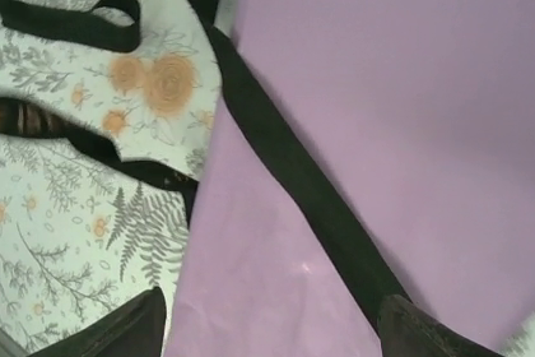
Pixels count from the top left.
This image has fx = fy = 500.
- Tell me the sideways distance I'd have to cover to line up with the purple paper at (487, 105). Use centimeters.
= right by 10.6
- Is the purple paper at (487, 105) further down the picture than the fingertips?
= no
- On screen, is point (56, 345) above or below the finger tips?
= below
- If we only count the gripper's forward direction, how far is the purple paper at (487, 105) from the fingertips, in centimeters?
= 13.0
